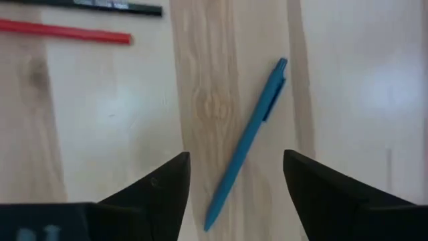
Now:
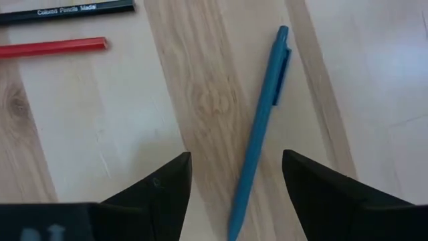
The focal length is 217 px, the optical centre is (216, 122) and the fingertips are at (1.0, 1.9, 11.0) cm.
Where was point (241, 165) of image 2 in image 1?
[227, 164]
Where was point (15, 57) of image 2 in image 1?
[43, 35]
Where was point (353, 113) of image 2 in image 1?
[325, 136]
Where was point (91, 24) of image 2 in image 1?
[120, 19]
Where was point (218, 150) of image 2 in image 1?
[210, 149]
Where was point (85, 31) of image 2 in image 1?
[113, 24]
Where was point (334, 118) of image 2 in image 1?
[309, 136]
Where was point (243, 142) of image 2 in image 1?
[232, 146]
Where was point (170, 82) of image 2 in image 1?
[180, 83]
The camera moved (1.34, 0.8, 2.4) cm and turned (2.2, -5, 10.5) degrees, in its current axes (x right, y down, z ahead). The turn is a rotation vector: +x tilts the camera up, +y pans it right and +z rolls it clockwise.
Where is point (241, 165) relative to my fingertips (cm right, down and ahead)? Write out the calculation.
Match in image 1: (227, 164)
Lens distortion: small
Without the rotation = (227, 164) rotated by (-2.2, 5, -10.5) degrees = (255, 169)
Disparity in x = 255 - 241 = 14 px
Pixels from centre = 255 - 216 = 39 px
Depth = (focal length * move right - pixels from centre * move ahead) / disparity = (217 * 1.34 - 39 * 2.4) / 14 = (290.78 - 93.6) / 14 = 197.18 / 14 = 14.1 cm
Right of the camera = (x - centre x) * depth / focal length = (241 - 216) * 14.1 / 217 = 1.6 cm
Down from the camera = (y - centre y) * depth / focal length = (165 - 122) * 14.1 / 217 = 2.8 cm
Offset = (right, down, depth) - fingertips = (1.6, 2.8, 14.1) - (1.0, 1.9, 11.0) = (0.6, 0.9, 3.1) cm
Would closing now pinch that exact spot? no
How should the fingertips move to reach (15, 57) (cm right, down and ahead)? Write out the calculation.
Match in image 1: (43, 35)
Lens distortion: small
Without the rotation = (43, 35) rotated by (-2.2, 5, -10.5) degrees = (63, 78)
Disparity in x = 63 - 15 = 48 px
Pixels from centre = 63 - 216 = -153 px
Depth = (focal length * move right - pixels from centre * move ahead) / disparity = (217 * 1.34 - (-153) * 2.4) / 48 = (290.78 - (-367.2)) / 48 = 657.98 / 48 = 13.7 cm
Right of the camera ≈ -12.9 cm
Down from the camera ≈ -4.2 cm
Offset = (right, down, depth) - fingertips = (-12.9, -4.2, 13.7) - (1.0, 1.9, 11.0) = (-13.9, -6.1, 2.7) cm
Would closing now pinch that exact spot? no
